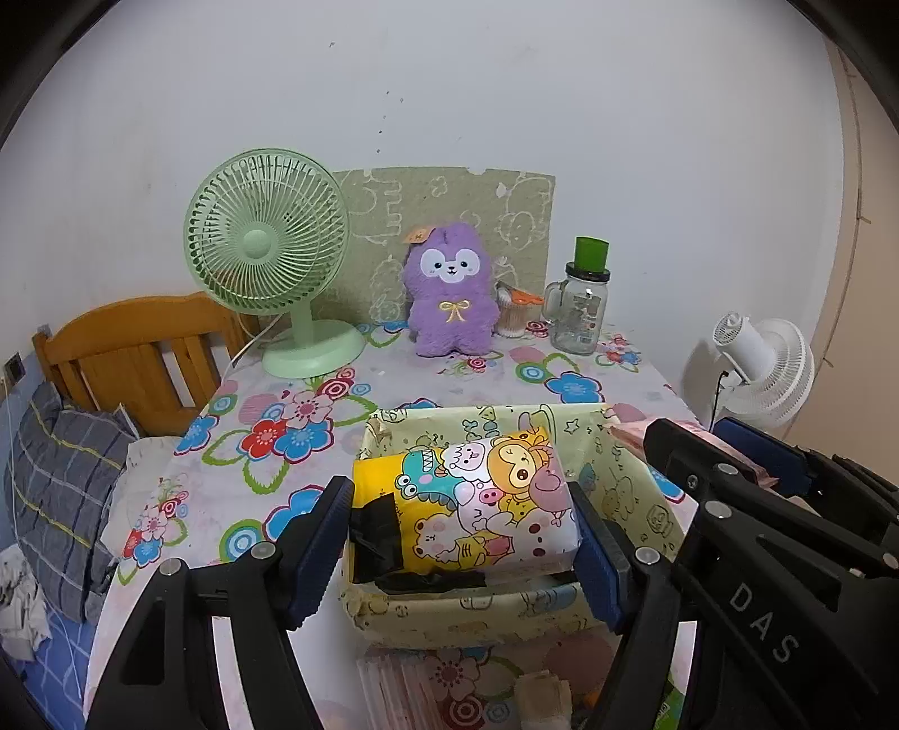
How about the purple plush, does it exceed 7.2 cm across?
Answer: Yep
Which is farther away in this picture, the purple plush or the green desk fan?
Answer: purple plush
What is the distance between the camera and the yellow cartoon tissue pack at (482, 510), in cm? Leave out the unit.
Answer: 10.2
